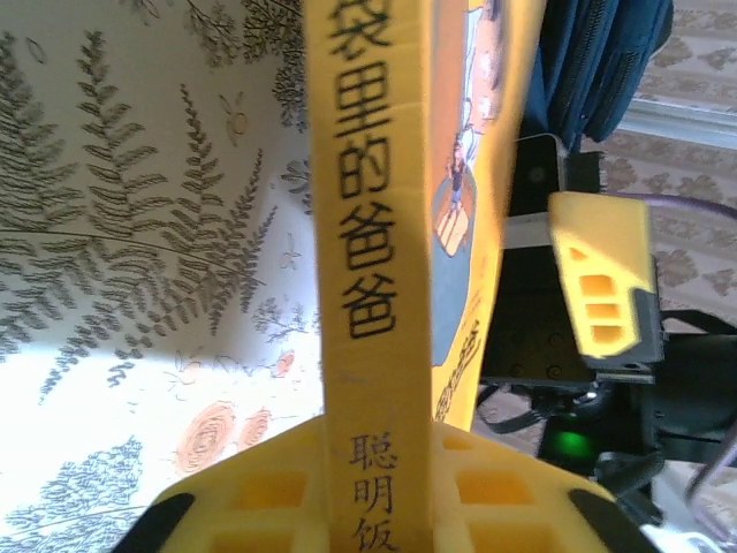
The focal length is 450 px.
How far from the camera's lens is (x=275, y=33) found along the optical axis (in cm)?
16.3

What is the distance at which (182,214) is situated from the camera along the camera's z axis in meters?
0.152

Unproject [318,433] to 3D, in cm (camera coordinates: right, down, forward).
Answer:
(-1.0, 2.9, 8.3)

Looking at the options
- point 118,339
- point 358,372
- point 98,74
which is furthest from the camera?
point 118,339

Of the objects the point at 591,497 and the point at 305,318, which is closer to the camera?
the point at 591,497

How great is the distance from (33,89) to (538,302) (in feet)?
0.646

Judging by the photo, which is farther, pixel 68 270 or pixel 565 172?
pixel 565 172

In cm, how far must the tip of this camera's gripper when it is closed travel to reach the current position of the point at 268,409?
17.2

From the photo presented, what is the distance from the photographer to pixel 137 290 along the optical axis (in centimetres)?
14.5

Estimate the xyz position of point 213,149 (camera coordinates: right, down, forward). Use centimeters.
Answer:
(-5.5, -4.4, 15.5)

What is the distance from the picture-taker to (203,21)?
13.5 cm

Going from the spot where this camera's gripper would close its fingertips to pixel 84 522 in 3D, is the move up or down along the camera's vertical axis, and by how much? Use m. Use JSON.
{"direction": "down", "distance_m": 0.052}

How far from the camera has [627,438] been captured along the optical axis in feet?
0.848

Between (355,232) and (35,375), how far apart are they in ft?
0.395

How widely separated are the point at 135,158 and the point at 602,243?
14.3 centimetres

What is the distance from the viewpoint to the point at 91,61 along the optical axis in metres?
0.110

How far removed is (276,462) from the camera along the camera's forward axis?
0.072 m

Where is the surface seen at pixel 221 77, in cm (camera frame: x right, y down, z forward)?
(-5.0, -6.6, 14.8)

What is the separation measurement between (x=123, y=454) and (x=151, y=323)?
0.051 meters

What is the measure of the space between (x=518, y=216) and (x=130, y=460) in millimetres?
200

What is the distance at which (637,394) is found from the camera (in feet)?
0.803

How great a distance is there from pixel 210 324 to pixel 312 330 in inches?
3.59

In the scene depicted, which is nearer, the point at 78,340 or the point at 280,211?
the point at 78,340

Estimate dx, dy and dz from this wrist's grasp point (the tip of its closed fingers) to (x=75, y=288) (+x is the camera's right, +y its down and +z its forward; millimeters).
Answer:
(-86, -31, 32)

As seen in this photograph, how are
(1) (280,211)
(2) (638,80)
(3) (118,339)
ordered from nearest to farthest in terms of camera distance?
(3) (118,339), (1) (280,211), (2) (638,80)

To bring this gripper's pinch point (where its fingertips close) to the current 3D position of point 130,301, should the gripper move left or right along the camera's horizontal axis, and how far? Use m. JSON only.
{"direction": "left", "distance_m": 0.080}

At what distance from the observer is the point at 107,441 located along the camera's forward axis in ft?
0.504
